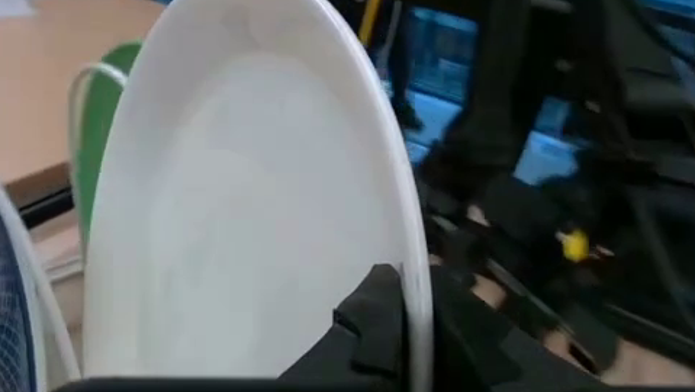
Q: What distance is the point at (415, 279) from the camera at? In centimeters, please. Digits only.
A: 8.5
